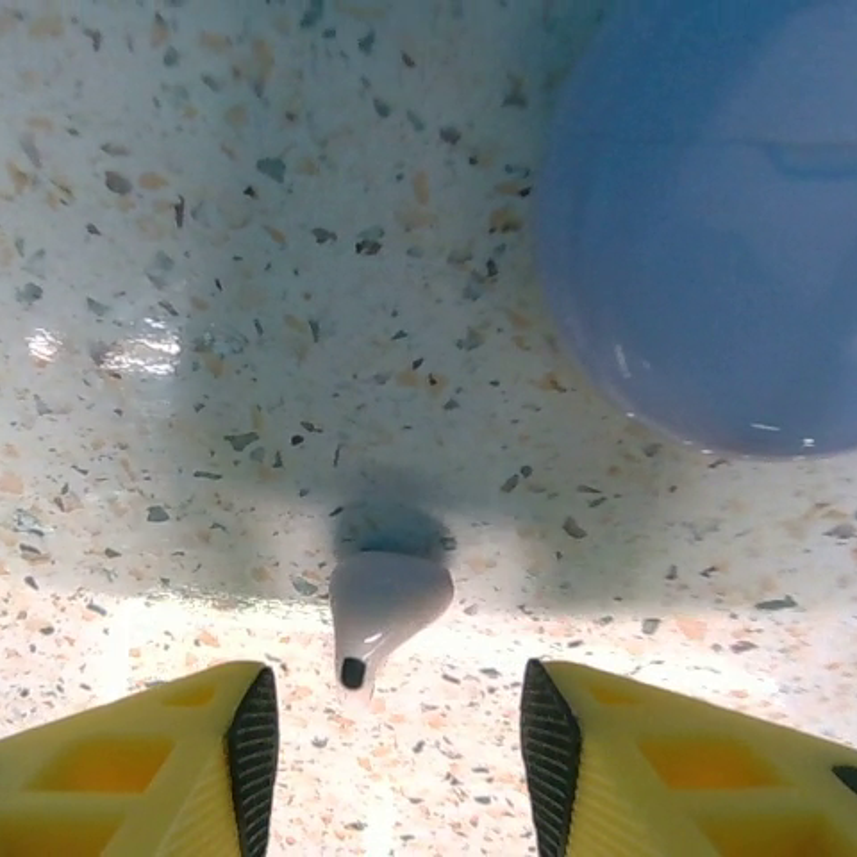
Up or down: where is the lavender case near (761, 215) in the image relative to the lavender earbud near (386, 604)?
Up.
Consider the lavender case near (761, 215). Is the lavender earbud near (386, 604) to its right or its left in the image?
Left.
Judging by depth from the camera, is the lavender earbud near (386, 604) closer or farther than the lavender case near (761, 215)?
Farther.
